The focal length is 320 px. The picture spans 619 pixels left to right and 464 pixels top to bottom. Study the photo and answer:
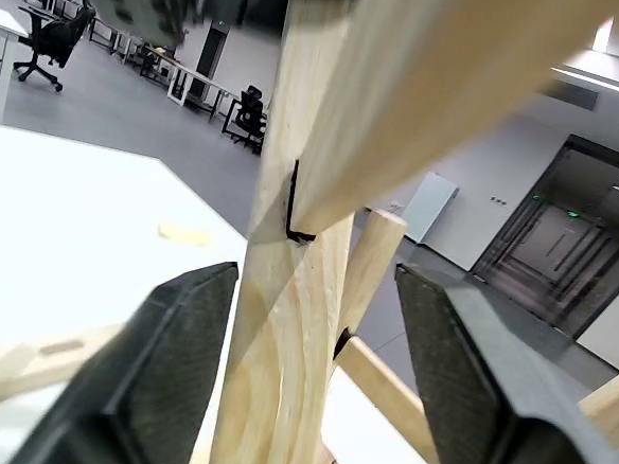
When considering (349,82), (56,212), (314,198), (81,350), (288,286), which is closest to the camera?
(349,82)

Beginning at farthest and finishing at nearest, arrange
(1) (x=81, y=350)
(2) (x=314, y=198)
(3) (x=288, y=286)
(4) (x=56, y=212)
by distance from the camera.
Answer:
(4) (x=56, y=212) > (1) (x=81, y=350) > (3) (x=288, y=286) > (2) (x=314, y=198)

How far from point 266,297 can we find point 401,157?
6.3 centimetres

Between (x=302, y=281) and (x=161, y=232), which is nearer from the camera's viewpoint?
(x=302, y=281)

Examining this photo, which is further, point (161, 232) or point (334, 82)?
point (161, 232)

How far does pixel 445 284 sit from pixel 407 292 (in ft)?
0.059

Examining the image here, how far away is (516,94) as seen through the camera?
0.035m

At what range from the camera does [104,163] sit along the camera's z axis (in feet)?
2.269

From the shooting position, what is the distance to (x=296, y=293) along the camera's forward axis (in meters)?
0.097

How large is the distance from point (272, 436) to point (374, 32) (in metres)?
0.103

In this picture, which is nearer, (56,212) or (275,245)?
(275,245)

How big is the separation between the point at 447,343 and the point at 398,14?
0.186 feet

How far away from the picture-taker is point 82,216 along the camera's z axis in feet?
1.568

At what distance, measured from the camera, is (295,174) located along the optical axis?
10.1cm

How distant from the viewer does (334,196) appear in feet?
0.219

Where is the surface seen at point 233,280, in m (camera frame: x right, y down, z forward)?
(-0.022, 0.014, 0.094)

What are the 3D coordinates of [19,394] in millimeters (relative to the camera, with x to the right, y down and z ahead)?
(-210, 118, 230)

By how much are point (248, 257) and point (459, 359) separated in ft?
0.208

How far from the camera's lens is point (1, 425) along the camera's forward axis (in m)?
0.208

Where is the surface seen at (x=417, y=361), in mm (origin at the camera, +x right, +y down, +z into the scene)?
(30, 36, 86)

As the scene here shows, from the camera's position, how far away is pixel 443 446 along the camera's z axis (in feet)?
0.228

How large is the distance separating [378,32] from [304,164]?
0.167 ft

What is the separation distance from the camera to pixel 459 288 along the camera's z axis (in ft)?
0.235
